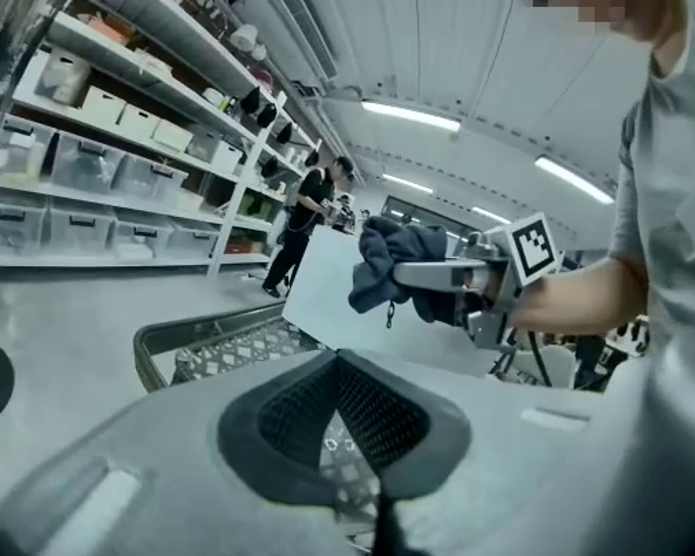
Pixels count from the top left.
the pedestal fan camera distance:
no pedestal fan in this image
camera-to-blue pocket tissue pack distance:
not in this picture
